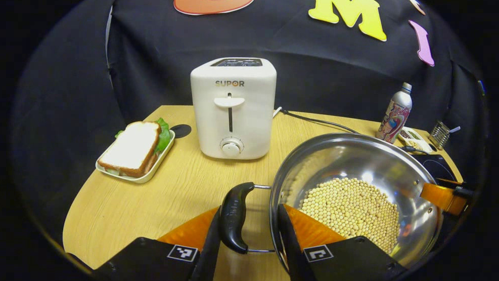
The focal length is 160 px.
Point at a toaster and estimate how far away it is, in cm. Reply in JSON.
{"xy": [233, 81], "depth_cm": 17.9}
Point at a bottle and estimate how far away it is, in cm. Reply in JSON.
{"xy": [392, 124], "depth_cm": 30.0}
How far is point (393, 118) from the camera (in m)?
0.295
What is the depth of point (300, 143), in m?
0.324
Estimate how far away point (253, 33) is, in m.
0.393
